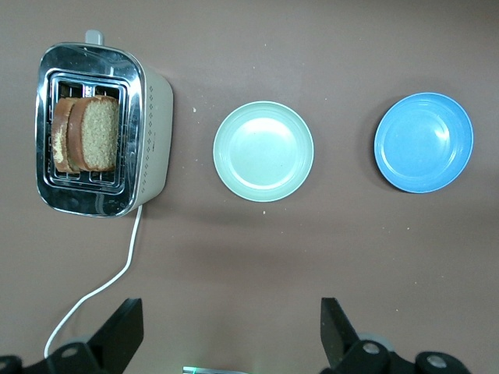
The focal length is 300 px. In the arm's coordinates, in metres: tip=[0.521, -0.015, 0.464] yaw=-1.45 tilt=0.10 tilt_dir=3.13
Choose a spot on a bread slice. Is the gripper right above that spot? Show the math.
Bread slice: at (92, 125)
Where the gripper would land: (250, 178)
Gap right in the image ≈ -0.209 m
Gap up in the image ≈ 0.108 m
Image right, in the arm's axes = (cos(yaw), sin(yaw)) = (cos(-1.45), sin(-1.45)) = (0.121, -0.993)
Image up, in the arm's axes = (-sin(yaw), cos(yaw)) = (0.993, 0.121)
Move = gap right · image right + gap up · image up = -0.209 · (0.121, -0.993) + 0.108 · (0.993, 0.121) = (0.082, 0.221) m
New position = tip + move = (0.521, -0.015) + (0.082, 0.221) = (0.603, 0.206) m
Distance to move = √(0.082² + 0.221²) = 0.236 m
Lined up (within 0.02 m)? 0.236 ≥ 0.02, so no
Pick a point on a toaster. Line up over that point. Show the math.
Toaster: at (87, 69)
Where the gripper would land: (250, 178)
Gap right in the image ≈ -0.219 m
Gap up in the image ≈ 0.185 m
Image right, in the arm's axes = (cos(yaw), sin(yaw)) = (cos(-1.45), sin(-1.45)) = (0.121, -0.993)
Image up, in the arm's axes = (-sin(yaw), cos(yaw)) = (0.993, 0.121)
Move = gap right · image right + gap up · image up = -0.219 · (0.121, -0.993) + 0.185 · (0.993, 0.121) = (0.157, 0.240) m
New position = tip + move = (0.521, -0.015) + (0.157, 0.240) = (0.678, 0.225) m
Distance to move = √(0.157² + 0.240²) = 0.287 m
Lined up already (within 0.02 m)? 0.287 ≥ 0.02, so no
